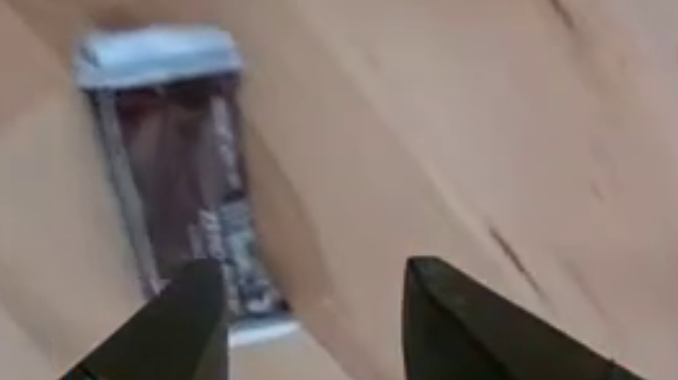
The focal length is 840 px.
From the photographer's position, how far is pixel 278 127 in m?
0.171

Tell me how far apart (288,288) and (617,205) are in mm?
72

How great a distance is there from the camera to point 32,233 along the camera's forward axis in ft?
0.605

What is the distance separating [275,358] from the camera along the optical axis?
7.97 inches

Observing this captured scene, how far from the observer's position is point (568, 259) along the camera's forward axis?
0.614 ft

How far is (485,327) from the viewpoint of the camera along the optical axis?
0.282 ft

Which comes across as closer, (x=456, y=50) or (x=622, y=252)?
(x=456, y=50)

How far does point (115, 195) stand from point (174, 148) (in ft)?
0.080

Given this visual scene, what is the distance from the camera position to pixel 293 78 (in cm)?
16.5

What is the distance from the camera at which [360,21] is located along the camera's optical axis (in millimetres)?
159

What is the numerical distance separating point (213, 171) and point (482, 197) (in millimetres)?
57

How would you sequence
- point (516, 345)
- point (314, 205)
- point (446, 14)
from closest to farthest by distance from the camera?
1. point (516, 345)
2. point (446, 14)
3. point (314, 205)

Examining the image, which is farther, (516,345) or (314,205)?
(314,205)

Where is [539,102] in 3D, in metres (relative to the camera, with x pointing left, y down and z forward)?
(-0.039, -0.017, 0.168)

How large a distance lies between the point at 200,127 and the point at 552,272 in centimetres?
8.4

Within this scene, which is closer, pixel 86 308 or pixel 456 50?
pixel 456 50

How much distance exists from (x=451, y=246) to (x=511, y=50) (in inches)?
1.81

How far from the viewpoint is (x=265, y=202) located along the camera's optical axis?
0.180 metres

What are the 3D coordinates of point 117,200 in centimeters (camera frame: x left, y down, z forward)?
(4.8, 0.2, 17.9)

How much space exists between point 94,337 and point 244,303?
0.045 m

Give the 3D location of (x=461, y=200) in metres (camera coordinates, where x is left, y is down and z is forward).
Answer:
(-0.025, 0.002, 0.180)

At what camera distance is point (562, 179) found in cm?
17.7

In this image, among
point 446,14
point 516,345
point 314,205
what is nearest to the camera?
point 516,345
